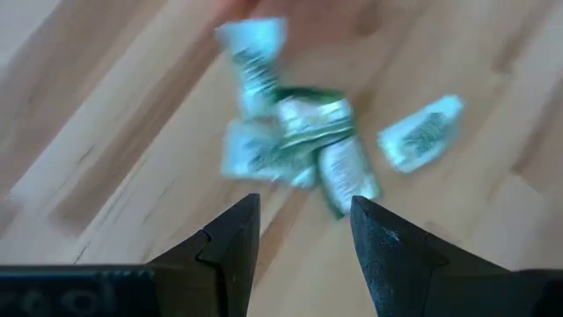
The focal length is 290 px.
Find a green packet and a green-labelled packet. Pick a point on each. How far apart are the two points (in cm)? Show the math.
Green packet: at (255, 161), depth: about 17.8 cm
Green-labelled packet: at (251, 38), depth: about 17.2 cm
Offset across the image: about 7.5 cm
Depth offset = 17.8 - 17.2 = 0.6 cm
Straight-line distance = sqrt(offset across the image^2 + depth offset^2) = sqrt(7.5^2 + 0.6^2) = 7.5 cm
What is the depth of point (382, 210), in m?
0.092
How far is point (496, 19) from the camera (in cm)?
22.1
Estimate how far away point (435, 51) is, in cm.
21.0
